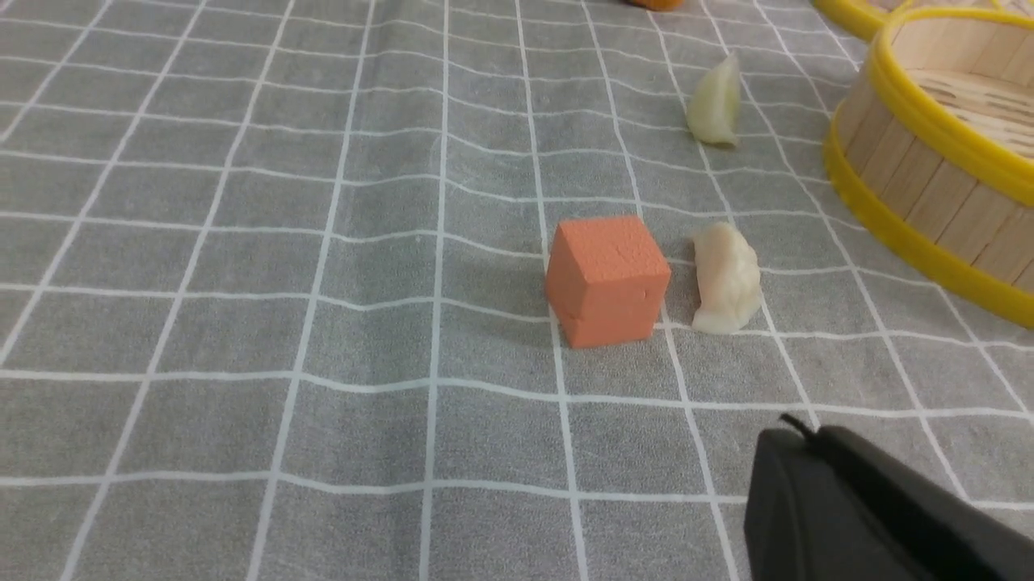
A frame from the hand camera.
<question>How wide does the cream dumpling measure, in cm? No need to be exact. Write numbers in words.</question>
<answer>Three centimetres</answer>
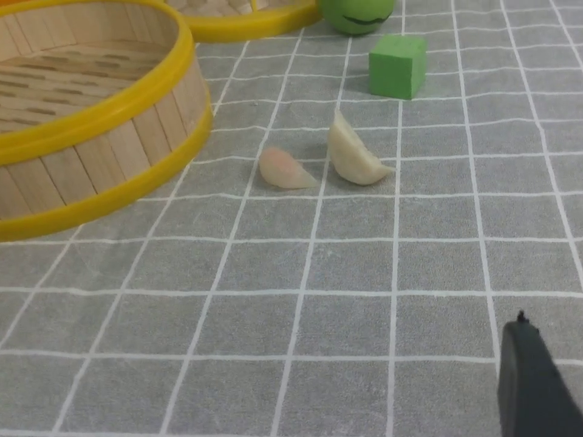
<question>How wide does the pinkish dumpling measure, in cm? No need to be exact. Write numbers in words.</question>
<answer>Two centimetres</answer>
